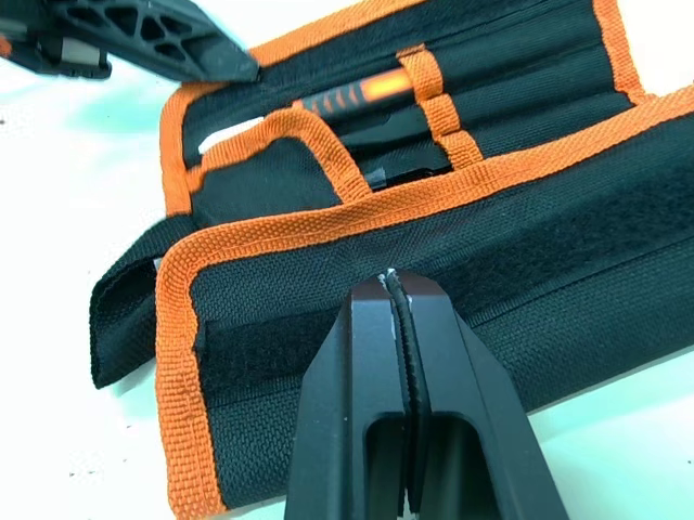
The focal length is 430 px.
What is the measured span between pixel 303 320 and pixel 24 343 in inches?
3.44

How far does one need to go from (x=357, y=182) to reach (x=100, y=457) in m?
0.098

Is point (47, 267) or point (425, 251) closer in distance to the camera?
point (425, 251)

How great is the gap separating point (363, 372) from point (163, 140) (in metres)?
0.138

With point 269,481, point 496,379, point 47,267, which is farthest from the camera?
point 47,267

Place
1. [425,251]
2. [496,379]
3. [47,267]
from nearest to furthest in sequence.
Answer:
[496,379]
[425,251]
[47,267]

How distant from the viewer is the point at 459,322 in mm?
75

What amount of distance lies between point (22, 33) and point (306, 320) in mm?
154

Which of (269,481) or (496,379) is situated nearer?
(496,379)

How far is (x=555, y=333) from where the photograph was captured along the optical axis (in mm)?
97

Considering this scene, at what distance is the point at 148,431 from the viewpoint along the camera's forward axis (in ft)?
0.340

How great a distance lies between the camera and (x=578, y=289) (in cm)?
10.1

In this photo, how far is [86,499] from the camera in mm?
99

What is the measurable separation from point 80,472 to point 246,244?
0.227 ft

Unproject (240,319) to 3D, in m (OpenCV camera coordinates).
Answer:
(-0.027, 0.016, 0.108)

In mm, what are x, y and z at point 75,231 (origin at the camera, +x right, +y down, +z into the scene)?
(-97, -9, 152)

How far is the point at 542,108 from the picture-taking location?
5.40 inches

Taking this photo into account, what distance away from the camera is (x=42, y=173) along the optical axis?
0.571 feet

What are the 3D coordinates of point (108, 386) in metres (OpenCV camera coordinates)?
(-0.063, 0.034, 0.112)

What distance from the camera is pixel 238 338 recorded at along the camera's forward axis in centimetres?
10.5

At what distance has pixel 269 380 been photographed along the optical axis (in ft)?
0.323

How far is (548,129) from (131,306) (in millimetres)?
135

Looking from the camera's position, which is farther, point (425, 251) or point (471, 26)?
point (471, 26)
